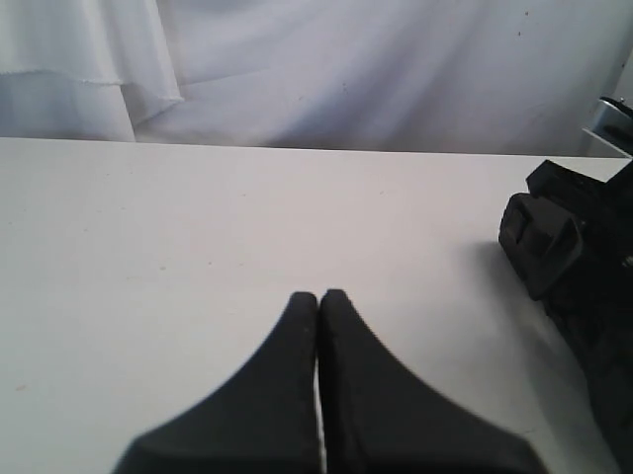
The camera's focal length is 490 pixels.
Compute the norm of the vector from the surface at (40, 343) to the surface at (120, 137).

52.5 centimeters

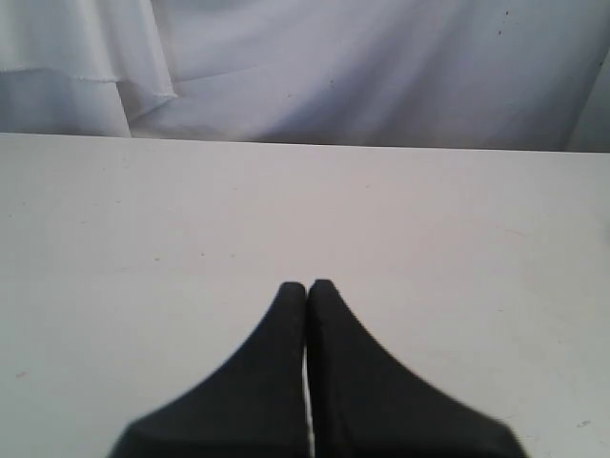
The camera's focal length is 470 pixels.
Compute the norm of the vector from the surface at (77, 106) to the surface at (150, 386).

62.3 centimeters

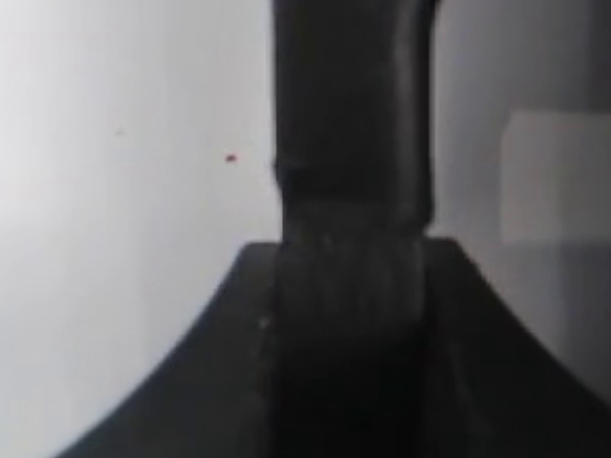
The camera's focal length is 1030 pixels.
Compute the norm of the vector from the surface at (227, 450) to the surface at (116, 438).

0.9 centimeters

